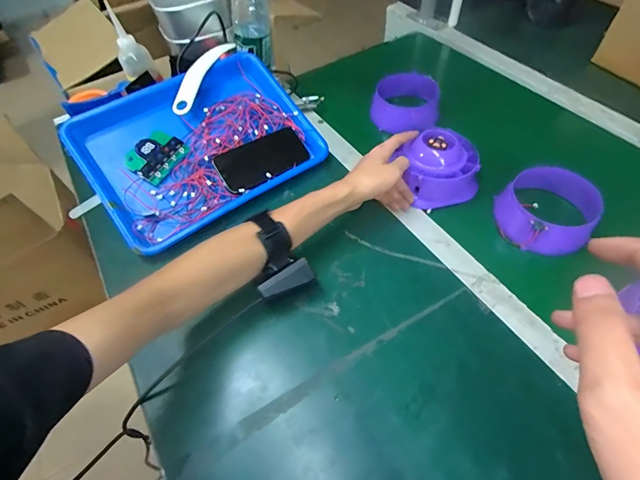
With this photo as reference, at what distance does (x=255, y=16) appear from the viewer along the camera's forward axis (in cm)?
61.2

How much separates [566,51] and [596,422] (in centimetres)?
88.2

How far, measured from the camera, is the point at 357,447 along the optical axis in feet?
1.13

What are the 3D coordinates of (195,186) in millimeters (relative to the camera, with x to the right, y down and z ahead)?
(-188, -81, 546)

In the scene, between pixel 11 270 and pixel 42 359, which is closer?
pixel 42 359

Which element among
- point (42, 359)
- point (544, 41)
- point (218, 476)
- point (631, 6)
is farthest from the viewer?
point (544, 41)

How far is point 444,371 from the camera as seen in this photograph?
1.245 ft

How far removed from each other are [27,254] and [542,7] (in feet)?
4.62

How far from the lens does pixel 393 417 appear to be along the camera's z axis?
35.5cm

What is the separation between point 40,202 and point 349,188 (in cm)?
114.2

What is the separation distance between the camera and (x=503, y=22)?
0.82 meters

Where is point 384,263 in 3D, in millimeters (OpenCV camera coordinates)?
(88, 33, 475)

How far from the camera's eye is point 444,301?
43.3 centimetres

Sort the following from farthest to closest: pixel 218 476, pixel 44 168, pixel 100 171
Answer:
1. pixel 44 168
2. pixel 100 171
3. pixel 218 476

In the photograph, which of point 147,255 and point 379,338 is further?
point 147,255

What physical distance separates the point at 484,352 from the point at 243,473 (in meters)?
0.28

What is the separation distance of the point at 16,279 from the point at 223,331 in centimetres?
92.8

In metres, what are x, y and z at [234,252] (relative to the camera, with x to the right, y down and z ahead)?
(-0.091, 0.014, 0.377)

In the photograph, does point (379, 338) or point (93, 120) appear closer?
point (379, 338)

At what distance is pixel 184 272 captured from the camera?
0.35 meters

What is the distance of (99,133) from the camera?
551 mm

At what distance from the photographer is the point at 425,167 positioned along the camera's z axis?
0.54 meters

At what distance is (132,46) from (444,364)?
72.9 cm
